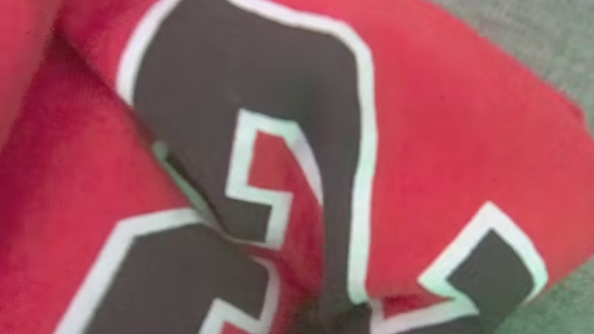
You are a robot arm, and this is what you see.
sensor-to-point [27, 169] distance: 0.075 m
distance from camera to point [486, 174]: 0.066 m
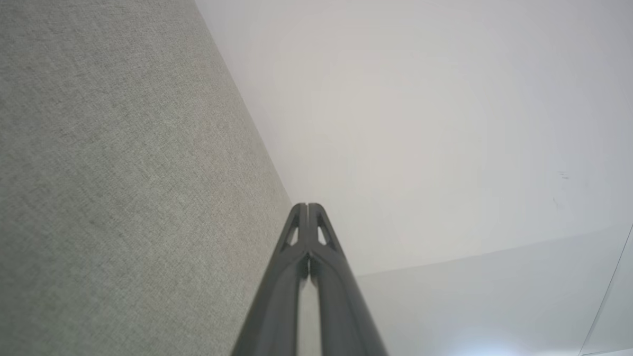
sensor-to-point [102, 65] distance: 0.173 m
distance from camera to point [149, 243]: 0.178 m
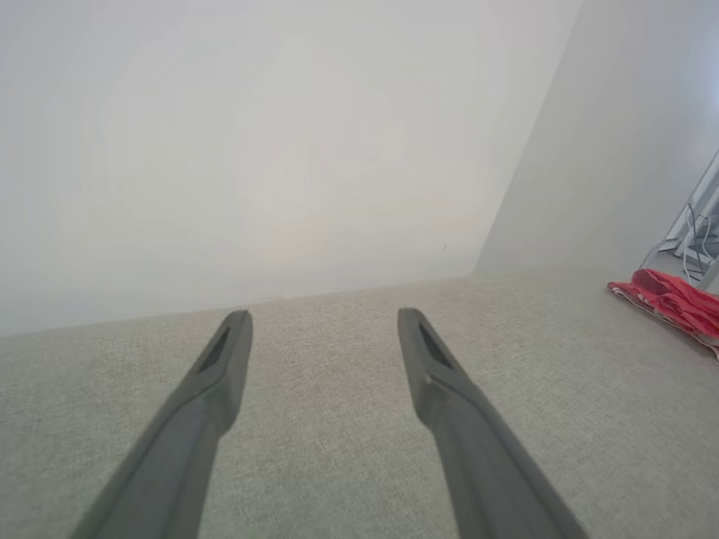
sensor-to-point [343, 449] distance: 0.194 m
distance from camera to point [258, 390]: 0.218 m
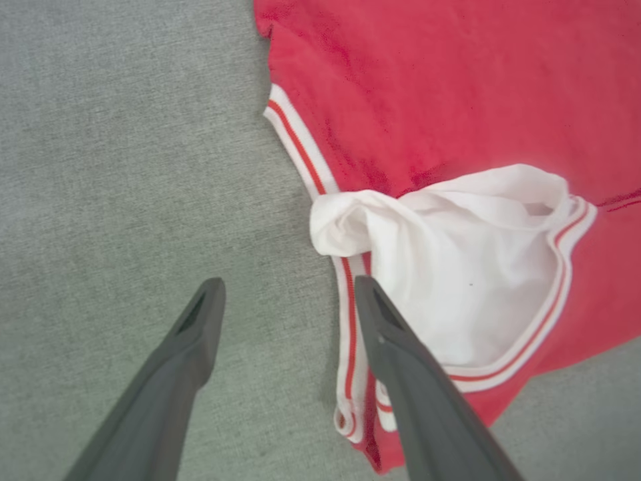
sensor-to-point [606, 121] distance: 0.218 m
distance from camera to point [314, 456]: 0.181 m
